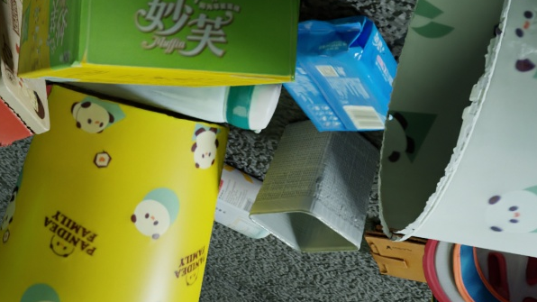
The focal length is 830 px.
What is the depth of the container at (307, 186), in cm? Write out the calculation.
Endpoints: (332, 132), (302, 252)
Real size: about 12.7 cm
Size in the image = sqrt((332 - 302)^2 + (252 - 132)^2) = 124 px
Distance = focal length * real size / size in the image = 830 * 12.7 / 124 = 85.0 cm
